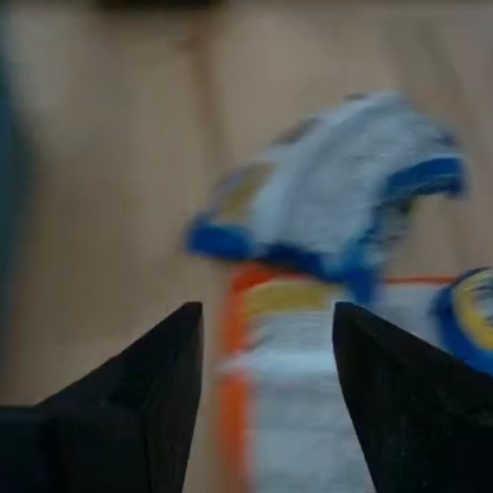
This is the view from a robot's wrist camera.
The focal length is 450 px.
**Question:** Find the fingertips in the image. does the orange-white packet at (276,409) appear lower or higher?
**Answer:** lower

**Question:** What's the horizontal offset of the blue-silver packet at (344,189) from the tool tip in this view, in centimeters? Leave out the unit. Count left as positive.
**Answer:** -3.8

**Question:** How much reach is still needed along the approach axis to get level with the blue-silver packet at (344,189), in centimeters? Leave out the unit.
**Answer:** 10.0

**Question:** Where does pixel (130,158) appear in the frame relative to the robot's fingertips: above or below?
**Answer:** above

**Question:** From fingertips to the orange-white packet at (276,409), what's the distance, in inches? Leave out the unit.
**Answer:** 3.6

